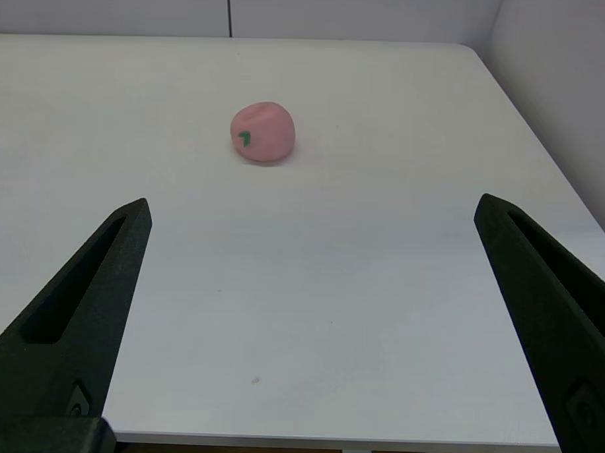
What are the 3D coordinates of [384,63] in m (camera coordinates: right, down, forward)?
(0.116, -0.232, 0.616)

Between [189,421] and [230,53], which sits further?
[230,53]

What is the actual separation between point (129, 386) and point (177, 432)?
42 millimetres

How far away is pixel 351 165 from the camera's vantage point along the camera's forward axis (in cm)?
42.7

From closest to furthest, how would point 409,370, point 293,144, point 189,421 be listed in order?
point 189,421 < point 409,370 < point 293,144

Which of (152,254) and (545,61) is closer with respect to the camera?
(152,254)

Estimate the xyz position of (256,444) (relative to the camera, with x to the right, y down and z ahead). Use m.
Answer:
(-0.026, 0.123, 0.237)

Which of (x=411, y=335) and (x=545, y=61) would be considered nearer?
(x=411, y=335)

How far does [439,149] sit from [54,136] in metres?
0.413

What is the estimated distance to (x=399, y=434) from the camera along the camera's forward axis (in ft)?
0.786

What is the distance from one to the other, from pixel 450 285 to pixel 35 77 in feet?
1.883

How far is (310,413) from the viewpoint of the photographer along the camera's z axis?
24.4cm

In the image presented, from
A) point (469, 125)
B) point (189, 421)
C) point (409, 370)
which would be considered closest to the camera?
point (189, 421)

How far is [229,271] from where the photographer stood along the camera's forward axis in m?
0.319

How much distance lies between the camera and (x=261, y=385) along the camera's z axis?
255 millimetres

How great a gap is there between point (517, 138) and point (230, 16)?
44.4cm

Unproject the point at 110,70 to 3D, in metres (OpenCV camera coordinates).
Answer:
(-0.264, -0.215, 0.568)

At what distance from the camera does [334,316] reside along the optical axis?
0.294 meters

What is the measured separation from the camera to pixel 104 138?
0.444 meters

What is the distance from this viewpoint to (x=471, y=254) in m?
0.345

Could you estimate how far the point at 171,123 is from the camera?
47.2 cm

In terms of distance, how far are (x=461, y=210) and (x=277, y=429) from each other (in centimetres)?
24.9

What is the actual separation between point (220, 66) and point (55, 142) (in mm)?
249
